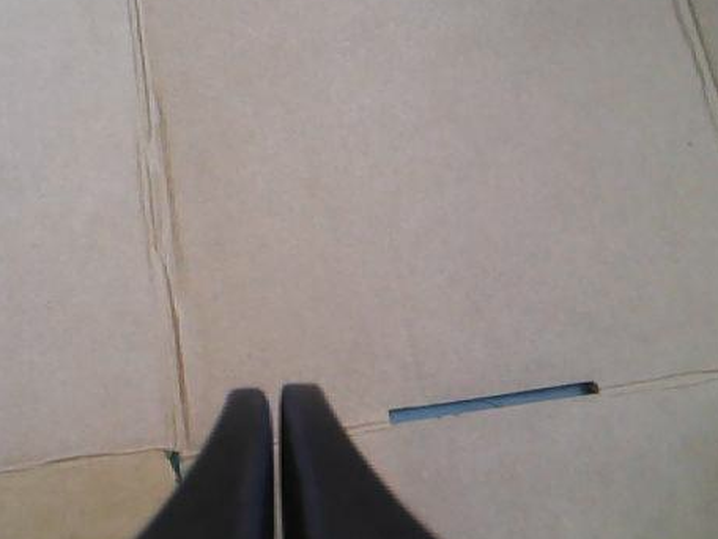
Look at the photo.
How much approach distance remains between the fingertips and the box at x=400, y=137, in metres? Answer in JSON.
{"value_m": 0.148}
how far should the hand go to the side and up or down to be in front of the box at x=400, y=137
(in metres) Answer in JSON. Positive means right and down.
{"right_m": 0.043, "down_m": -0.013}
